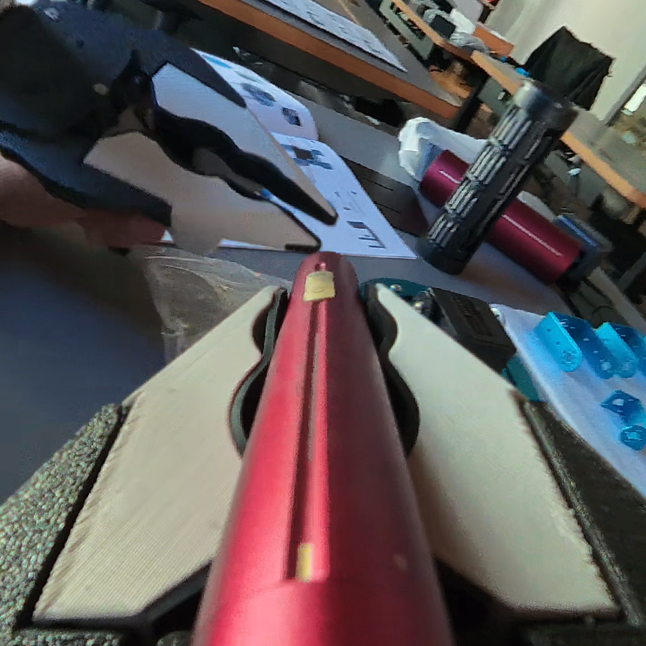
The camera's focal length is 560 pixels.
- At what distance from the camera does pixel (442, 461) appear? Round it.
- 0.08 m
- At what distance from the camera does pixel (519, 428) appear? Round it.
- 0.09 m
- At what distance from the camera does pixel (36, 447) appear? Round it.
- 0.24 m
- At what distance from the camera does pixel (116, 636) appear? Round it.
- 0.06 m
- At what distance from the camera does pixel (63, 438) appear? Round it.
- 0.25 m
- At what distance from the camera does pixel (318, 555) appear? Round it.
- 0.05 m
